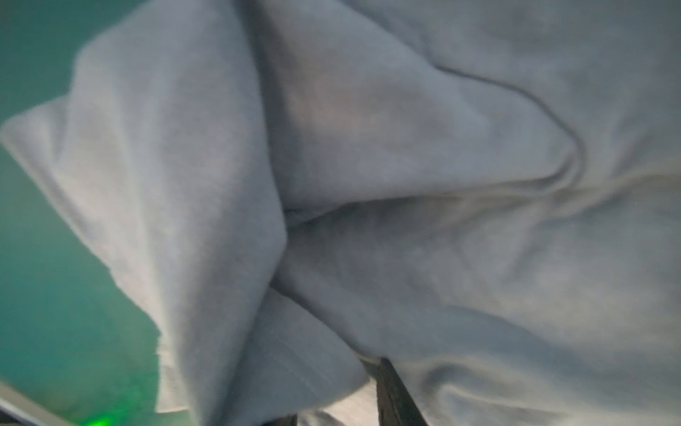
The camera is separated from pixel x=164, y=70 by 63 millimetres.
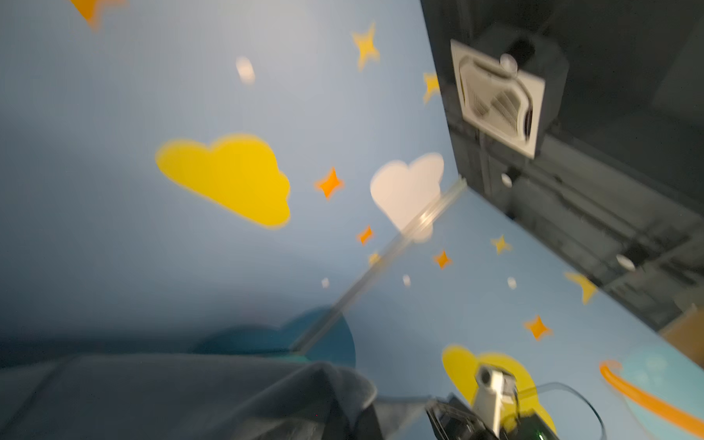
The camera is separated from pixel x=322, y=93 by 445 millimetres.
